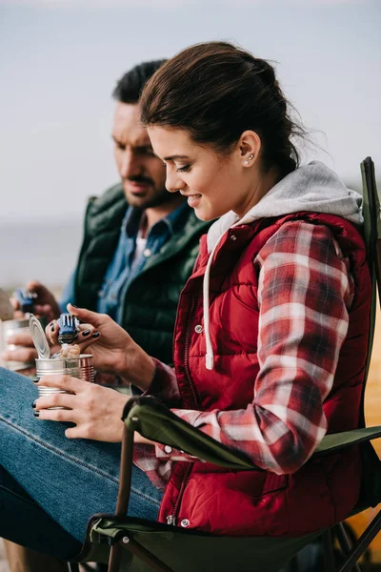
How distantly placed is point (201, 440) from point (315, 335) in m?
0.24

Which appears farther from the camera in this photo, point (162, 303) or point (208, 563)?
point (162, 303)

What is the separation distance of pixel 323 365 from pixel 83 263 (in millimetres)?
1776

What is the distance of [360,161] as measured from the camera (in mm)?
1481

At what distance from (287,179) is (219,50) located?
0.91ft

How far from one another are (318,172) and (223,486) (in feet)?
1.96

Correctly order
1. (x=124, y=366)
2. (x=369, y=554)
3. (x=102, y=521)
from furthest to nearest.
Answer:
(x=369, y=554), (x=124, y=366), (x=102, y=521)

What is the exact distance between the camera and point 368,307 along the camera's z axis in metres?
1.36

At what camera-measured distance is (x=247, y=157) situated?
57.7 inches

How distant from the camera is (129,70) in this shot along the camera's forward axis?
2844 mm

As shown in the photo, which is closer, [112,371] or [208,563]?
[208,563]

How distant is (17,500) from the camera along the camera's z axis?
1.52 m

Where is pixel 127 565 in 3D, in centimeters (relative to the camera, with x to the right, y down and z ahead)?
(-11, 47, 132)

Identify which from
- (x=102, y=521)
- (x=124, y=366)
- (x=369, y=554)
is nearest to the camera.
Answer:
(x=102, y=521)

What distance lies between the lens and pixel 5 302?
226cm

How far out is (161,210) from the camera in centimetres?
269

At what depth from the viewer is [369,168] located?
146cm

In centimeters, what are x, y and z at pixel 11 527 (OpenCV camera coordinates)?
(-34, 46, 151)

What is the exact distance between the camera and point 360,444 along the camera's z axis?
1.43 meters

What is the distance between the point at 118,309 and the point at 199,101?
136 centimetres

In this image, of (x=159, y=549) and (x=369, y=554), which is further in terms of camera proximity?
(x=369, y=554)

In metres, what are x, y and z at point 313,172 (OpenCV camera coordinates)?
(0.23, -0.21, 1.47)

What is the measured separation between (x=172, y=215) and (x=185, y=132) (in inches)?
46.2
